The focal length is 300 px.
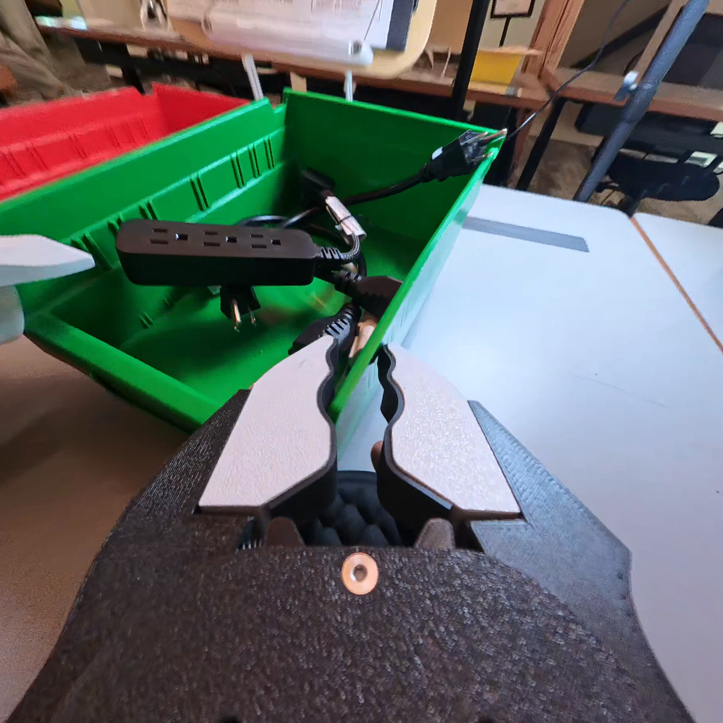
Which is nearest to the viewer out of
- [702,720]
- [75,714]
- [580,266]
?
[75,714]

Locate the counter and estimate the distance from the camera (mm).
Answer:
(548, 332), 305 mm

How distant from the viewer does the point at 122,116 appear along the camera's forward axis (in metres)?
0.381

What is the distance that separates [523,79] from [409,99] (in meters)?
0.676

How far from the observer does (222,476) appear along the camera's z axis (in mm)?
69

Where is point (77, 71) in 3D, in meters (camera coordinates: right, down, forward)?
(-3.593, -3.675, 3.842)

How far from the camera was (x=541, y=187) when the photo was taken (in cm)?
254.4

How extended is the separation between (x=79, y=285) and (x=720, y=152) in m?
2.075

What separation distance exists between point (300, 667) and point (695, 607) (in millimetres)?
248

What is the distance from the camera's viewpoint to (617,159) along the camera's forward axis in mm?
1653

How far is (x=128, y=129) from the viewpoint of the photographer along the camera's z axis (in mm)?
390

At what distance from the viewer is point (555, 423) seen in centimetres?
23.6

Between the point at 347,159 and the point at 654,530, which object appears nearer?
the point at 654,530

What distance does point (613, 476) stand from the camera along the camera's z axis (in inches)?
8.35

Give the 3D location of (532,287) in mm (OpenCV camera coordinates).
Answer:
(200, -86, 354)

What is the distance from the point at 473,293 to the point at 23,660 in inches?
15.77

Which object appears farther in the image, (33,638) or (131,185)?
(131,185)

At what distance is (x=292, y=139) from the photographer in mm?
307
